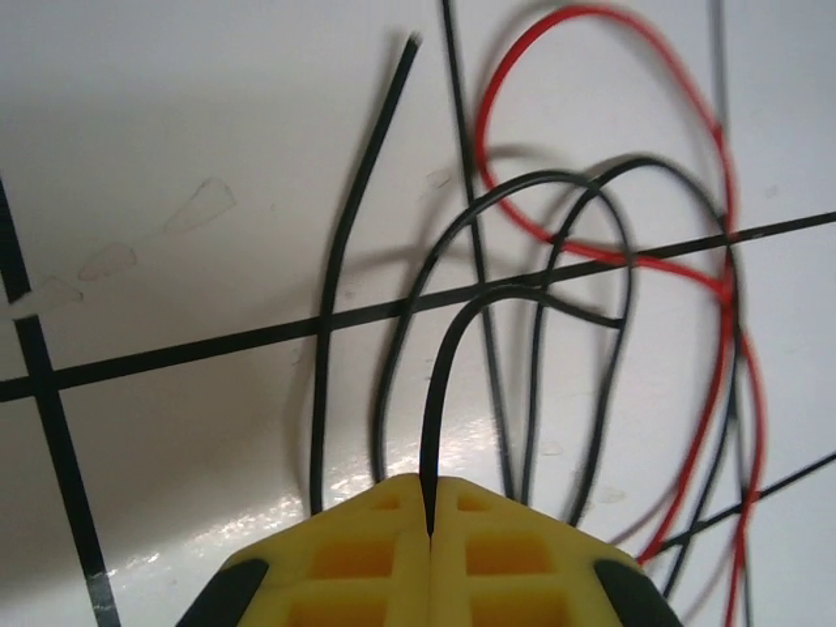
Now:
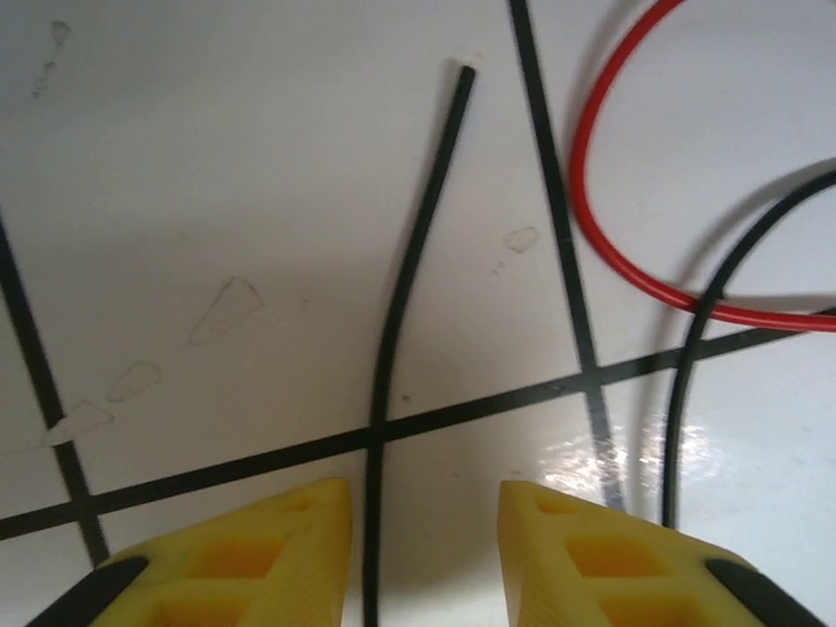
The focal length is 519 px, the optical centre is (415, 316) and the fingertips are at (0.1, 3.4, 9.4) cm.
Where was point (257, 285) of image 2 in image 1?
[232, 186]
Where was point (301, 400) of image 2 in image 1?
[262, 291]
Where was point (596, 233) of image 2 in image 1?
[491, 179]
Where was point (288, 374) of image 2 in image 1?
[252, 268]
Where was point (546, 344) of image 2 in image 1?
[451, 261]
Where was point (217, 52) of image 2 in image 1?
out of view
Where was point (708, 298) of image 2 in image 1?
[560, 236]
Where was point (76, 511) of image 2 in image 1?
[34, 386]
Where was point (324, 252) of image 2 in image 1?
[290, 168]
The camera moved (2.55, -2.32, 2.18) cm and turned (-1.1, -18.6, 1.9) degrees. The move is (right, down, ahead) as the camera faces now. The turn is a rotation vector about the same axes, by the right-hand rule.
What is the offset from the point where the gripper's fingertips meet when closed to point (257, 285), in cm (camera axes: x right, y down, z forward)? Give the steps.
In image 1: (232, 186)
Lens distortion: small
With the camera's turn undone = (232, 186) rotated by (1.1, 18.6, -1.9) degrees = (403, 186)
Disparity in x = 403 - 257 = 146 px
Pixels from centre = 403 - 415 = -12 px
Depth = (focal length × move right - pixels from centre × move ahead) / disparity = (519 × 2.55 - (-12) × 2.18) / 146 = (1323.45 - (-26.16)) / 146 = 1349.61 / 146 = 9.2 cm
Right of the camera = (x - centre x) × depth / focal length = (257 - 415) × 9.2 / 519 = -2.8 cm
Down from the camera = (y - centre y) × depth / focal length = (285 - 316) × 9.2 / 519 = -0.5 cm
From the fingertips = (right, down, depth) - fingertips = (-2.8, -0.5, 9.2) - (0.1, 3.4, 9.4) = (-2.9, -3.9, -0.2) cm
Is that point where the fingertips would close? no
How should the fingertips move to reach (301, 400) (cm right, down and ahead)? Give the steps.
In image 1: (262, 291)
Lens distortion: small
With the camera's turn undone = (262, 291) rotated by (1.1, 18.6, -1.9) degrees = (434, 284)
Disparity in x = 434 - 301 = 133 px
Pixels from centre = 434 - 415 = 19 px
Depth = (focal length × move right - pixels from centre × move ahead) / disparity = (519 × 2.55 - 19 × 2.18) / 133 = (1323.45 - 41.42) / 133 = 1282.03 / 133 = 9.6 cm
Right of the camera = (x - centre x) × depth / focal length = (301 - 415) × 9.6 / 519 = -2.1 cm
Down from the camera = (y - centre y) × depth / focal length = (400 - 316) × 9.6 / 519 = 1.6 cm
From the fingertips = (right, down, depth) - fingertips = (-2.1, 1.6, 9.6) - (0.1, 3.4, 9.4) = (-2.2, -1.8, 0.2) cm
Is that point where the fingertips would close? maybe
